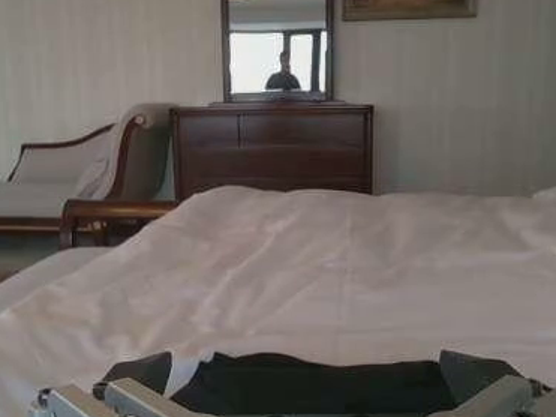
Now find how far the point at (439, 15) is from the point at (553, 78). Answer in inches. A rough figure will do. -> Just about 30 inches.
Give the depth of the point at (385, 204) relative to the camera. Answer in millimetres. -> Estimated at 1601 millimetres.
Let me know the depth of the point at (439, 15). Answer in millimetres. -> 3522 millimetres from the camera.
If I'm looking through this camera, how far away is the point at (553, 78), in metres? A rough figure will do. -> Maybe 3.51 metres.
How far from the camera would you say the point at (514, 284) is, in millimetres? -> It's about 932 millimetres away.
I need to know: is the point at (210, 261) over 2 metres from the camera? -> No
